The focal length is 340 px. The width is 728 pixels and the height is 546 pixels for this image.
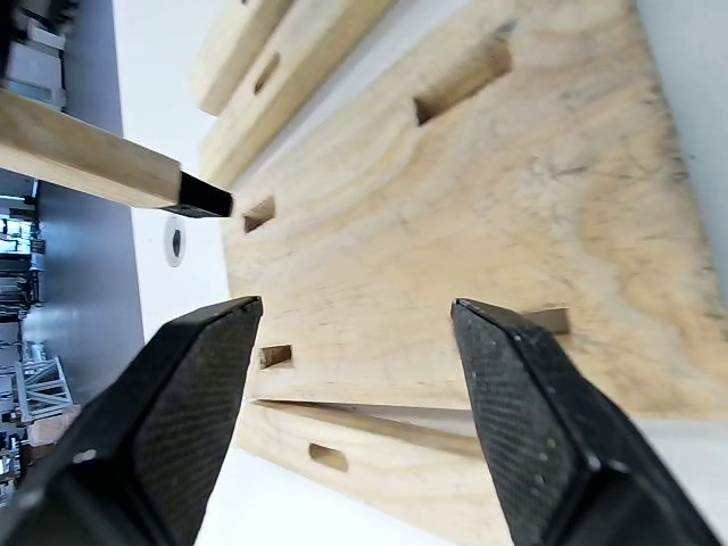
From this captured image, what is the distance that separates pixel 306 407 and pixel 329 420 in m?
0.027

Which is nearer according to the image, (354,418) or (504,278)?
(504,278)

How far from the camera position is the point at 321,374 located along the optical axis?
0.563 feet

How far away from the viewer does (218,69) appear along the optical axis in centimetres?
23.4

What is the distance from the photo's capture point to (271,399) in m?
0.214

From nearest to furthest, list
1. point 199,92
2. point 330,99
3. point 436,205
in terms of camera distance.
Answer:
point 436,205 < point 330,99 < point 199,92

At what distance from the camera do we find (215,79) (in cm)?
24.0

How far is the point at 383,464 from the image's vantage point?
0.472ft

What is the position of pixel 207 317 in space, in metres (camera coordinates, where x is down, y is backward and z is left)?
(0.006, -0.072, 0.033)

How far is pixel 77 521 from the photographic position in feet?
0.167

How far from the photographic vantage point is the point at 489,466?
0.254 ft

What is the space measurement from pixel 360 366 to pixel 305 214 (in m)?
0.083

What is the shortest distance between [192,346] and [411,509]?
0.113m

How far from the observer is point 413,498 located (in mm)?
133

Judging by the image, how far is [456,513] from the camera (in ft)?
0.393

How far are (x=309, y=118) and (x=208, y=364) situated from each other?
6.88 inches

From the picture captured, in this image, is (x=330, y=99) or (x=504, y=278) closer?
(x=504, y=278)

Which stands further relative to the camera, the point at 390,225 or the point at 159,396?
the point at 390,225

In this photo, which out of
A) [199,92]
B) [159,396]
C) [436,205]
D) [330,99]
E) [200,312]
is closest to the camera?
[159,396]

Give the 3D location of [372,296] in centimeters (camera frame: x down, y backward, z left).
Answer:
(0.3, -14.7, -0.4)

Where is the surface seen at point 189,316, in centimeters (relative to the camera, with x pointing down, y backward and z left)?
(0.6, -7.8, 3.9)

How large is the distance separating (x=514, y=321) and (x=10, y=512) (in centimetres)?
10.2

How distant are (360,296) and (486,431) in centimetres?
8.5
